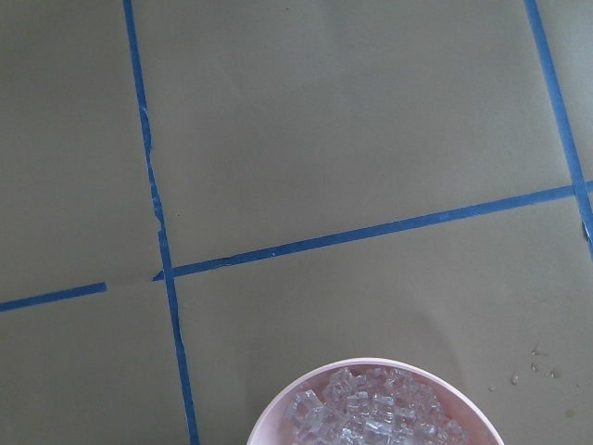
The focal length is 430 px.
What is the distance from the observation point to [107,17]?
0.483 metres

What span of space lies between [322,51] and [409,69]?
89mm

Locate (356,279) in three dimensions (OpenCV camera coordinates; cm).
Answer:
(5.7, 5.7, 41.7)

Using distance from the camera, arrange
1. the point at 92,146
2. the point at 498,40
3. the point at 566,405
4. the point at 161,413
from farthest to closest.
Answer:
1. the point at 92,146
2. the point at 161,413
3. the point at 498,40
4. the point at 566,405

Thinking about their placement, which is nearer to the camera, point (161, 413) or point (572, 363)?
point (572, 363)

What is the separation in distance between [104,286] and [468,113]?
413 mm

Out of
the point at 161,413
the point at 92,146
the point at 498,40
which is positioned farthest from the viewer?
the point at 92,146

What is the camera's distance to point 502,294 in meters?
0.394

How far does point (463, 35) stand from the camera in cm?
41.5

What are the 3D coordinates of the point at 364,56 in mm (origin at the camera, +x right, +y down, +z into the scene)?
(67, -166, 430)

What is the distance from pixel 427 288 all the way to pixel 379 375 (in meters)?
0.093

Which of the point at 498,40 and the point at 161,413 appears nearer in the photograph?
the point at 498,40

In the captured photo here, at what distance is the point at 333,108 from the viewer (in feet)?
1.416

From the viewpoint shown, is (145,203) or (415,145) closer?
(415,145)

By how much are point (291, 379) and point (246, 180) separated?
0.671ft

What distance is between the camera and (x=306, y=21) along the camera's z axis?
0.442 m

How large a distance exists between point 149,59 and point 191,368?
33.4cm

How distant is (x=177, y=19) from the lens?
46.8cm

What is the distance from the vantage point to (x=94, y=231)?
467 mm

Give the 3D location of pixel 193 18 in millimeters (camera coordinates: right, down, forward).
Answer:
(-113, -220, 465)

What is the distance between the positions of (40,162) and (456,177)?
450 mm

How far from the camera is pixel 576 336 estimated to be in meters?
0.380

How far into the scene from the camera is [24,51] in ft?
1.634
